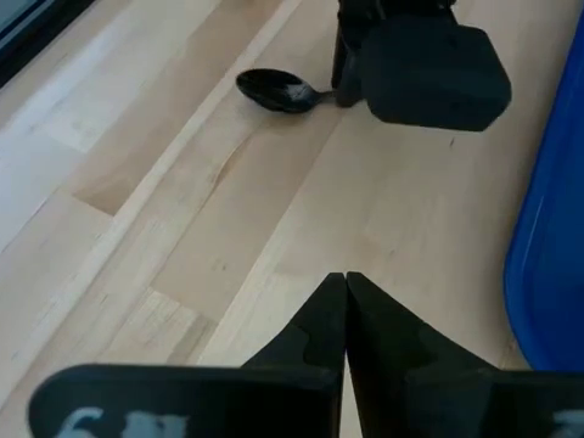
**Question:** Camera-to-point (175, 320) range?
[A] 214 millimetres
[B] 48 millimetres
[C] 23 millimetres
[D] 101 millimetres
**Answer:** [A] 214 millimetres

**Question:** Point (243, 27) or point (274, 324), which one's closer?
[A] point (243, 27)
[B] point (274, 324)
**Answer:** [B] point (274, 324)

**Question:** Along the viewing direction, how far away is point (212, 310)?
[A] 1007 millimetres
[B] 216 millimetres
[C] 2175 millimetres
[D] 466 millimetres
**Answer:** [B] 216 millimetres

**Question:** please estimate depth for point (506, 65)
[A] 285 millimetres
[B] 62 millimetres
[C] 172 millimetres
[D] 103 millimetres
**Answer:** [A] 285 millimetres

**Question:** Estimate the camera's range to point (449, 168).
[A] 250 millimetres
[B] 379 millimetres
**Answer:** [A] 250 millimetres

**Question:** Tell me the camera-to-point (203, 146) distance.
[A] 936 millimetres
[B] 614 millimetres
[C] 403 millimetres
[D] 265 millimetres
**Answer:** [D] 265 millimetres

